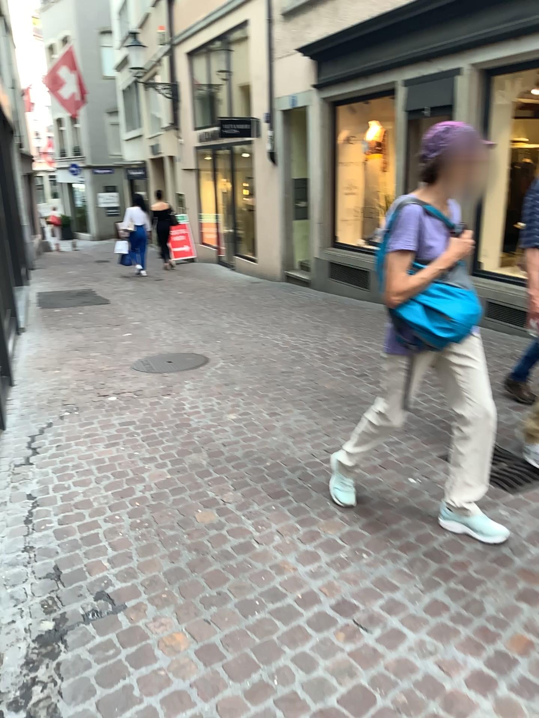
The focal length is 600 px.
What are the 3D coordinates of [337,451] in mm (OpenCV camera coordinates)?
(343, 504, 2996)

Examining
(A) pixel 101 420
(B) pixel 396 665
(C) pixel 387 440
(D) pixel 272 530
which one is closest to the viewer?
(B) pixel 396 665

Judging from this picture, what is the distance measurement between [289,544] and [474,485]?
819 mm

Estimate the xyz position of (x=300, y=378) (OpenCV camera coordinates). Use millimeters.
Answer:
(253, 217, 4715)

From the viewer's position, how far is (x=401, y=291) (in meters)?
2.27

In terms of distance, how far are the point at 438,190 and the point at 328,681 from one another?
1.70 metres

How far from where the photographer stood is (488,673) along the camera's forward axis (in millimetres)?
1797

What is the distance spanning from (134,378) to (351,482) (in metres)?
2.49

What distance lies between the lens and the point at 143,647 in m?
1.95

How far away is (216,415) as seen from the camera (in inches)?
158

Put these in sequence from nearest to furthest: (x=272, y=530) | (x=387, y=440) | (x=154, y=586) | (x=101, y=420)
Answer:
(x=154, y=586)
(x=272, y=530)
(x=387, y=440)
(x=101, y=420)

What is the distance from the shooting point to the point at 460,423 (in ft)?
8.14

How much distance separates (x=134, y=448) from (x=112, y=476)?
369 mm

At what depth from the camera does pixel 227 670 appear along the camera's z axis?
1843mm

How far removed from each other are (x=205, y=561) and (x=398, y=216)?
156 cm

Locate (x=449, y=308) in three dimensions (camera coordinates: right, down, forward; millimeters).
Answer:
(687, -162, 2273)

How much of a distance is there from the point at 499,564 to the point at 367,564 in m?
0.51

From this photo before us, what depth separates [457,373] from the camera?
8.01ft

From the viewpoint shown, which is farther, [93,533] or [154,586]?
[93,533]

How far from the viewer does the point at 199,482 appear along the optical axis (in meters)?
3.08

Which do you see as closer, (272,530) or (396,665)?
(396,665)

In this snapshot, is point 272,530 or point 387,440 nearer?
point 272,530

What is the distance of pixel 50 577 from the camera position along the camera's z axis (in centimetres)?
234
